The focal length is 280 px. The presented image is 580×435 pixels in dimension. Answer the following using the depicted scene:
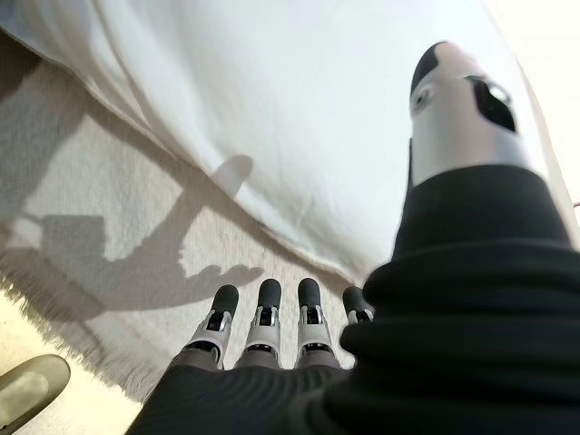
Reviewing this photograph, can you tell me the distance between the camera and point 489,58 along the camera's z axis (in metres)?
0.22

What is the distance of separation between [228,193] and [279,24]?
11.6cm

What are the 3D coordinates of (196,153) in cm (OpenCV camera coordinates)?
(-6.8, -4.6, 20.2)

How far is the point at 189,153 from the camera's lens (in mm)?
202

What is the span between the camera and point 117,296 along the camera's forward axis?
0.707 feet

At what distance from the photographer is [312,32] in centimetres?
18.3

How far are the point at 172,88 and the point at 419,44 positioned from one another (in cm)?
17.2

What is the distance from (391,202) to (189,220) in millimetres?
159

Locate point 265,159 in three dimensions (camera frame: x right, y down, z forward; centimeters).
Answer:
(-1.8, -4.3, 20.9)

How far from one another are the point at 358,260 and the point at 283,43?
0.17 meters

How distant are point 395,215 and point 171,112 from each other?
183 millimetres

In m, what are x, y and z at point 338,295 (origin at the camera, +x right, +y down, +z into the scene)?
(0.041, 0.068, 0.240)

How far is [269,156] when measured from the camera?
0.685ft

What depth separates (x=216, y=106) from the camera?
197mm

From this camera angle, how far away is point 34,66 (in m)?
0.19

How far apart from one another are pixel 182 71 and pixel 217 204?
93 mm

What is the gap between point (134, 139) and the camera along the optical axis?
205mm

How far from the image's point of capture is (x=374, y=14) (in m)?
0.18
